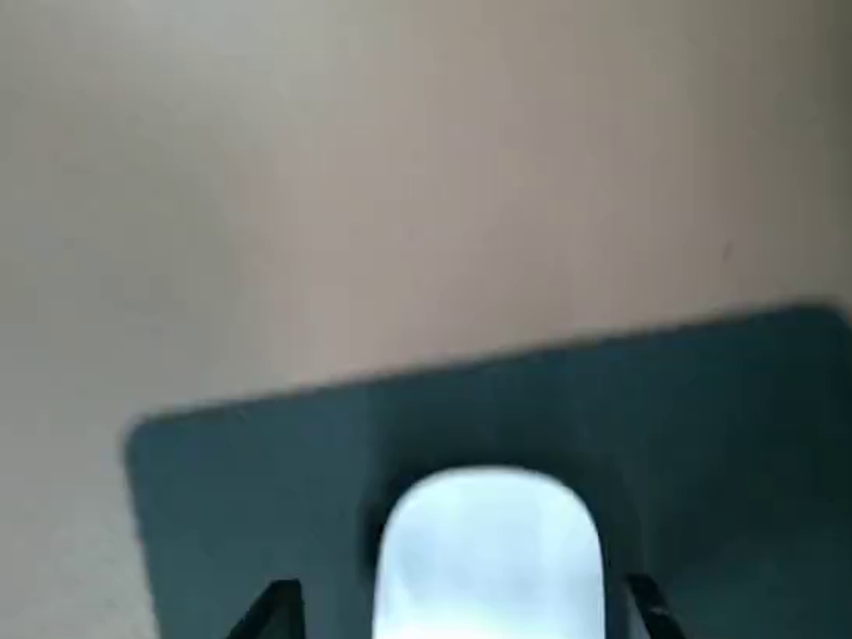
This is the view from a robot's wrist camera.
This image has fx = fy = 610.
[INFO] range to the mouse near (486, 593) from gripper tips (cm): 1.6
